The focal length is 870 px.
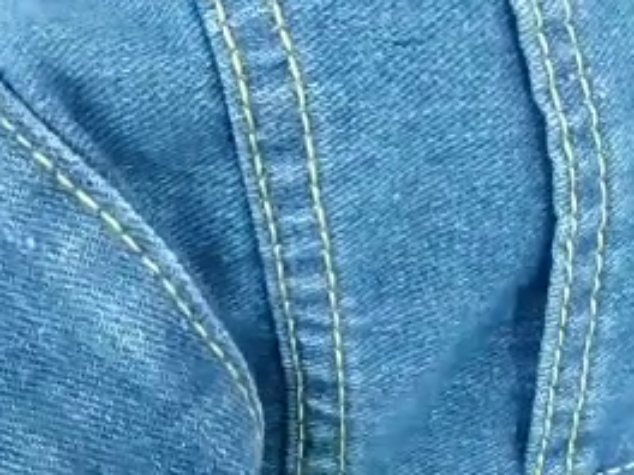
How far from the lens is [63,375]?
11.0 centimetres

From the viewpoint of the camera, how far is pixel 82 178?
11.9 centimetres

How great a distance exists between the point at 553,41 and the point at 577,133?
0.014 m

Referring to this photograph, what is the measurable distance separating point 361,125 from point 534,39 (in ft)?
0.096

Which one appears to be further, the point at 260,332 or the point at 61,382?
the point at 260,332

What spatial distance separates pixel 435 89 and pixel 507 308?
0.123 ft

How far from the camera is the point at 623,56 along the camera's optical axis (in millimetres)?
129

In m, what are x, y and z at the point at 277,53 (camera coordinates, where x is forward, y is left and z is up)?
(0.121, 0.005, 0.026)

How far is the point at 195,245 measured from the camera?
0.417 ft

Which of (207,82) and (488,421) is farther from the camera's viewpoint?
(488,421)

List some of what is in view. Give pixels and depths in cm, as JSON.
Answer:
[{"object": "jeans", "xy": [335, 190], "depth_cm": 12.6}]

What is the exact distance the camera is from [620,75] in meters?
0.129

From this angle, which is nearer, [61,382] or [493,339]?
[61,382]

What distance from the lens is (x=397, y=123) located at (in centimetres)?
12.5

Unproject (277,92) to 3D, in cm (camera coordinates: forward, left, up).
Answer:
(12.2, 0.5, 2.0)

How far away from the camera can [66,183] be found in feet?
0.389

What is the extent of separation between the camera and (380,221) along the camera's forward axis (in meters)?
0.129
